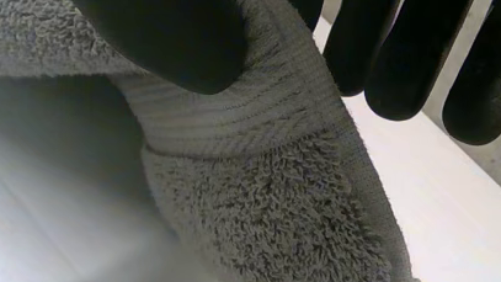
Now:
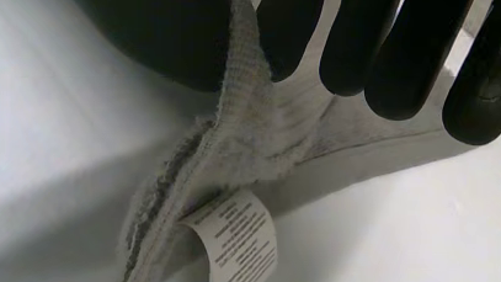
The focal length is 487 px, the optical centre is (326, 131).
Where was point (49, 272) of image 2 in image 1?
out of view
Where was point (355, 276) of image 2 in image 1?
out of view
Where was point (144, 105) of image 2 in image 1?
[109, 227]
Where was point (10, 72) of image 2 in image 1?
out of view
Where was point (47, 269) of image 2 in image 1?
out of view
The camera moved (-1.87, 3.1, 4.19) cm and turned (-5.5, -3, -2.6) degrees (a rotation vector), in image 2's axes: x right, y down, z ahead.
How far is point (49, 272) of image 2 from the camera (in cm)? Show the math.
In image 1: out of view, so can't triangulate
Depth by eye ≈ 14.7 cm
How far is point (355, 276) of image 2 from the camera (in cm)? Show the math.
In image 1: out of view, so can't triangulate
Depth by eye ≈ 22.6 cm
